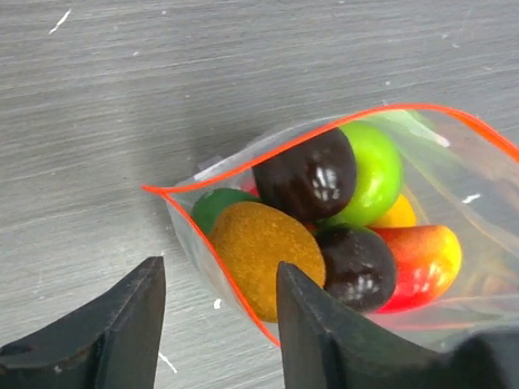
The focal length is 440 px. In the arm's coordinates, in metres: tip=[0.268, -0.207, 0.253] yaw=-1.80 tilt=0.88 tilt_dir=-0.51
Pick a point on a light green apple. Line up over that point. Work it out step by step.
Light green apple: at (379, 165)
Going straight down, the gripper lands at: (131, 224)
Offset right in the image ≈ 0.144 m
Offset up in the image ≈ 0.047 m
Image right, in the arm's axes = (cos(yaw), sin(yaw)) = (cos(-1.80), sin(-1.80)) = (-0.227, -0.974)
Image up, in the arm's axes = (-sin(yaw), cos(yaw)) = (0.974, -0.227)
Move = offset right * image right + offset up * image up = 0.144 * (-0.227, -0.974) + 0.047 * (0.974, -0.227) = (0.013, -0.151) m
Target = tip + move = (0.268, -0.207) + (0.013, -0.151) = (0.281, -0.358) m
Distance to move = sqrt(0.013^2 + (-0.151)^2) = 0.152 m
Lined up before moving (within 0.02 m)? 0.152 >= 0.02, so no
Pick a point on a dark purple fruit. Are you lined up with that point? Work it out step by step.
Dark purple fruit: at (307, 182)
Going straight down, the gripper lands at: (131, 224)
Offset right in the image ≈ 0.079 m
Offset up in the image ≈ 0.034 m
Image right, in the arm's axes = (cos(yaw), sin(yaw)) = (cos(-1.80), sin(-1.80)) = (-0.227, -0.974)
Image up, in the arm's axes = (-sin(yaw), cos(yaw)) = (0.974, -0.227)
Move = offset right * image right + offset up * image up = 0.079 * (-0.227, -0.974) + 0.034 * (0.974, -0.227) = (0.015, -0.085) m
Target = tip + move = (0.268, -0.207) + (0.015, -0.085) = (0.283, -0.292) m
Distance to move = sqrt(0.015^2 + (-0.085)^2) = 0.086 m
Lined up (within 0.02 m)? 0.086 >= 0.02, so no
